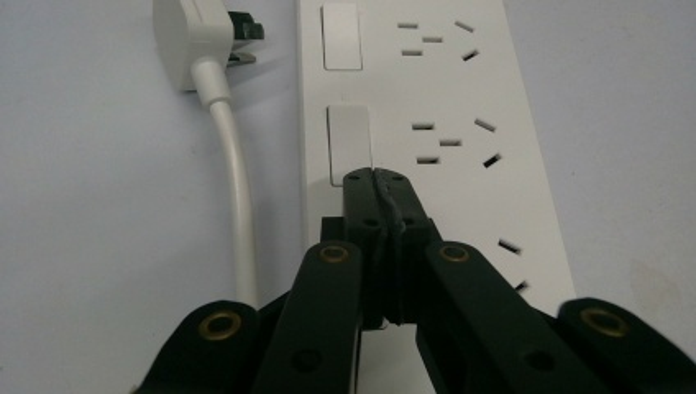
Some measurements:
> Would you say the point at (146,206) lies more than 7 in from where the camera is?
no
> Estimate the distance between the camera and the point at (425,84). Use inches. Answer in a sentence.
The point at (425,84) has a depth from the camera of 5.2 in.
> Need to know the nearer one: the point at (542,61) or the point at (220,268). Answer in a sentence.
In the depth comparison of the point at (542,61) and the point at (220,268), the closer one is the point at (220,268).
